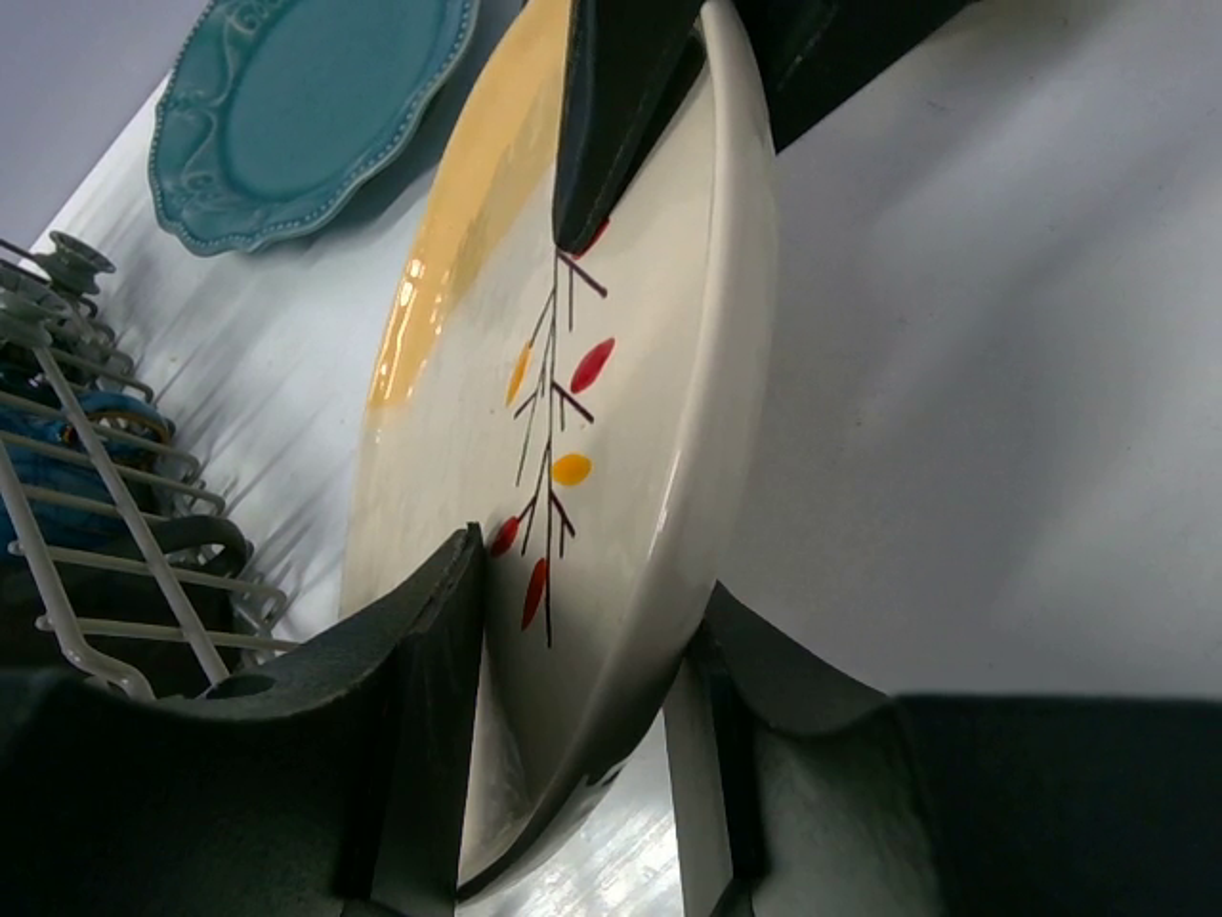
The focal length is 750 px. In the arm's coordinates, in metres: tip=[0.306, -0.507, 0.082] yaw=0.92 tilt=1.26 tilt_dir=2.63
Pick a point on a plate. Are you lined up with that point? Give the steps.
Plate: at (294, 96)
Spot straight below the gripper: (578, 552)
Error right in the picture ≈ -0.181 m
Error up in the picture ≈ 0.246 m
Picture right, in the arm's axes = (cos(yaw), sin(yaw)) = (cos(0.92), sin(0.92)) = (0.606, 0.796)
Picture up, in the arm's axes = (-sin(yaw), cos(yaw)) = (-0.796, 0.606)
Move = error right × picture right + error up × picture up = -0.181 × (0.606, 0.796) + 0.246 × (-0.796, 0.606) = (-0.306, 0.005) m
Target = tip + move = (0.306, -0.507) + (-0.306, 0.005) = (0.000, -0.502) m
Distance to move = √((-0.306)² + 0.005²) = 0.306 m
Lined up (within 0.02 m)? 0.306 ≥ 0.02, so no
